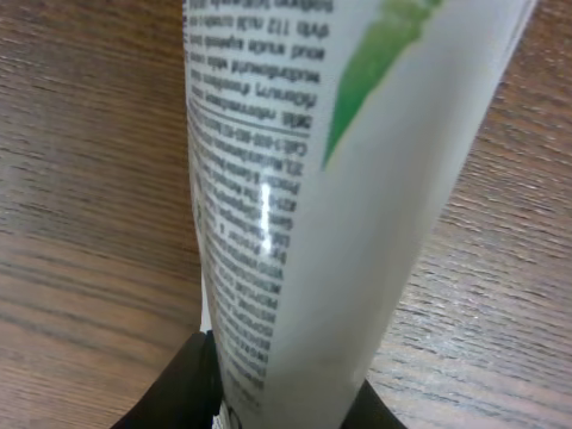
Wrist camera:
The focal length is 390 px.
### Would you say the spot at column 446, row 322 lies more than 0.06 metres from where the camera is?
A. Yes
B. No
A

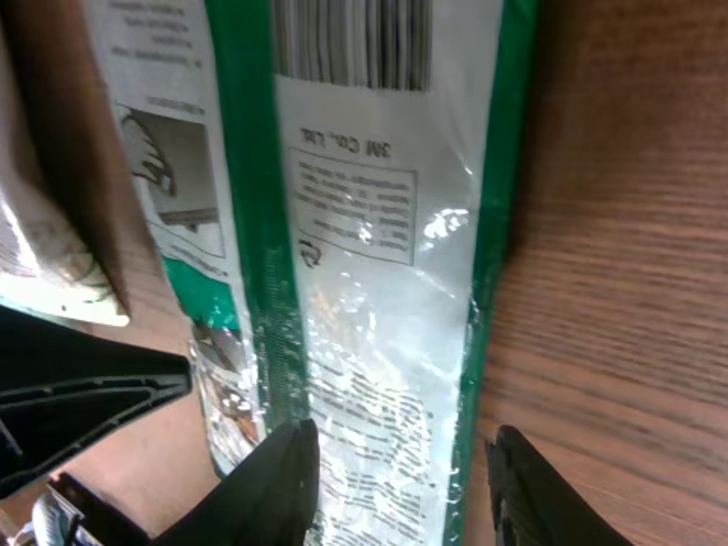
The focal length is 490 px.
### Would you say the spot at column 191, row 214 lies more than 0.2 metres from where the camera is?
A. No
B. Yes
A

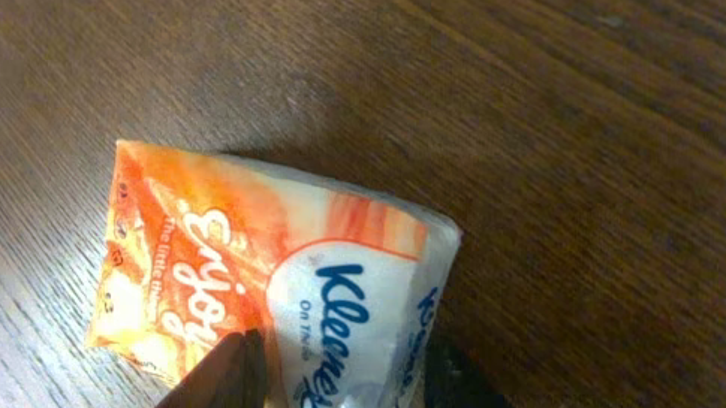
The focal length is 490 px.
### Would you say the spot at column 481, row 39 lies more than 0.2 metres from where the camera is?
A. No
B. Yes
A

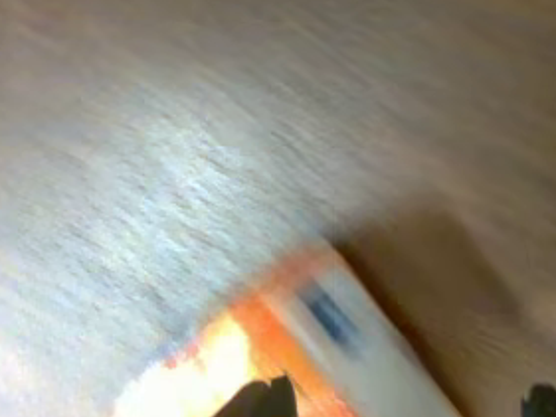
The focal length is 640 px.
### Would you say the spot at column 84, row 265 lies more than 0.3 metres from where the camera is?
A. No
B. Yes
A

